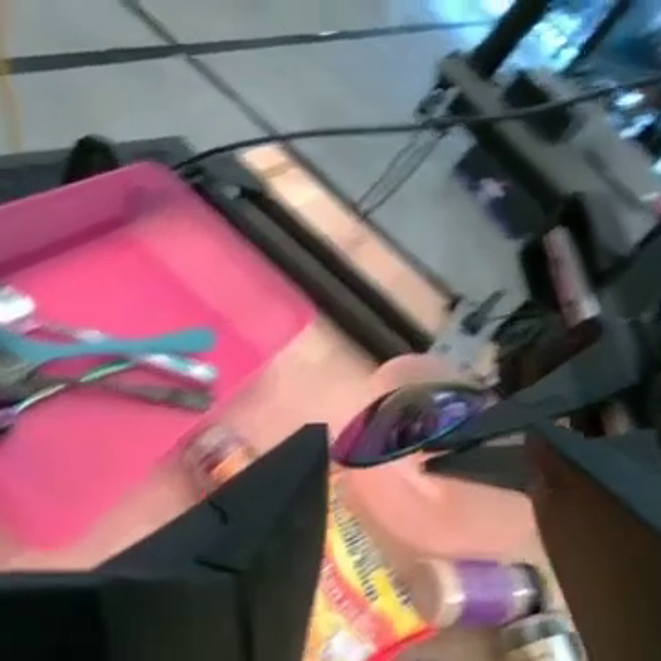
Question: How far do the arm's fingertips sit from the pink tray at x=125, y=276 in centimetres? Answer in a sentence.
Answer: The pink tray at x=125, y=276 lies roughly 41.9 cm from the fingertips.

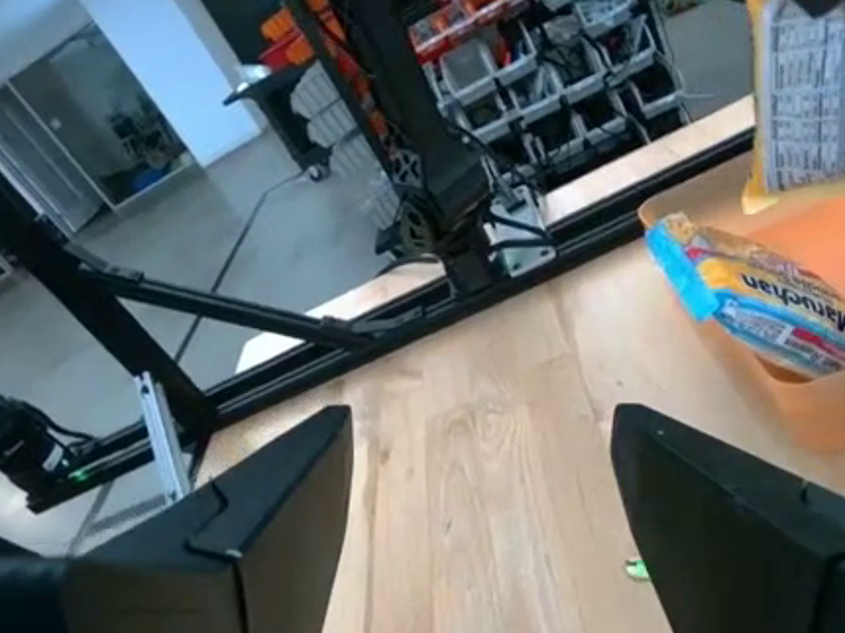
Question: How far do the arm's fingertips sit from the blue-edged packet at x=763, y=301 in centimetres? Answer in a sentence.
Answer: The blue-edged packet at x=763, y=301 lies roughly 29.6 cm from the fingertips.

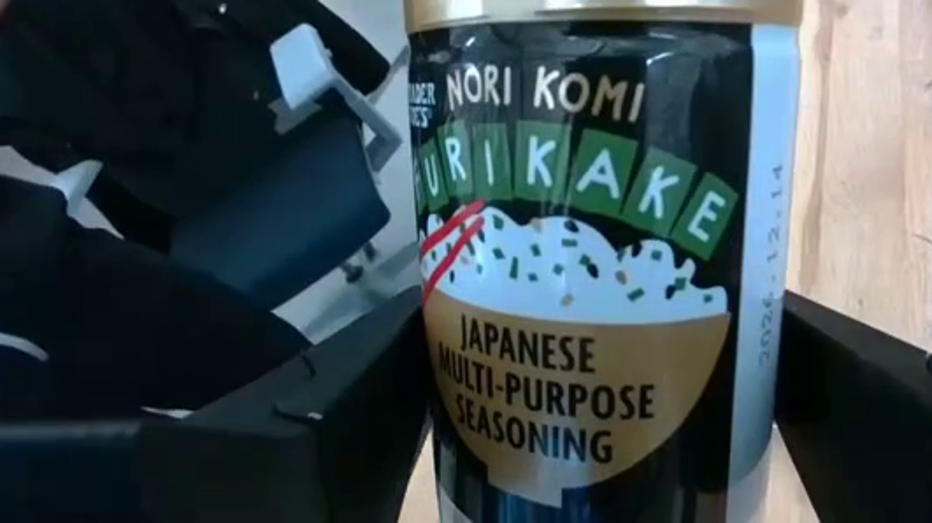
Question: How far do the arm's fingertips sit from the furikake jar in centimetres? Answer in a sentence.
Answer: The furikake jar lies roughly 4.5 cm from the fingertips.

